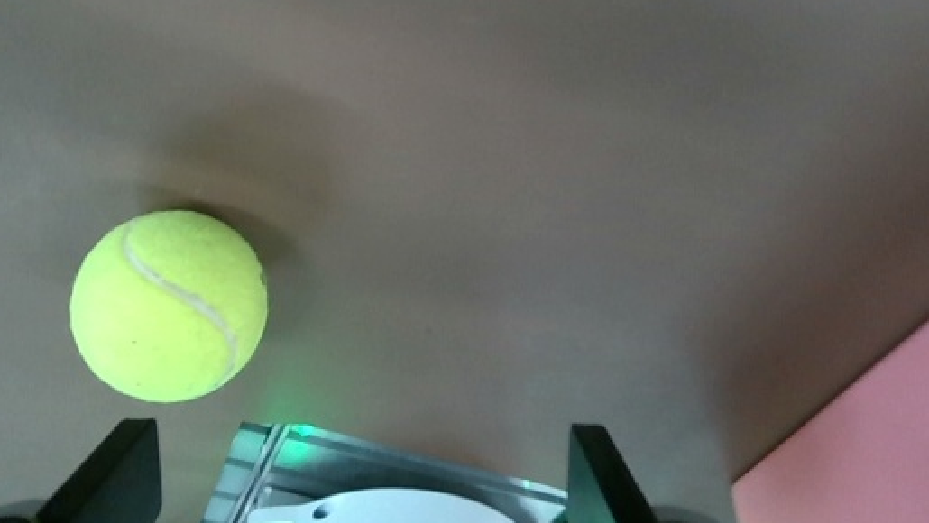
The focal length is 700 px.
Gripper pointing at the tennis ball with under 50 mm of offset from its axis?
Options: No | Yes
No
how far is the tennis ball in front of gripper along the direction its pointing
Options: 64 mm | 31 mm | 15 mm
64 mm
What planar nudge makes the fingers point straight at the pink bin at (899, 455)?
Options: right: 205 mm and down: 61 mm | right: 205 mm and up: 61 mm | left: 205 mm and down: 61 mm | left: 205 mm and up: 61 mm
right: 205 mm and down: 61 mm
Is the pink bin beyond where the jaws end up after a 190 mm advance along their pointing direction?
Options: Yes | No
No
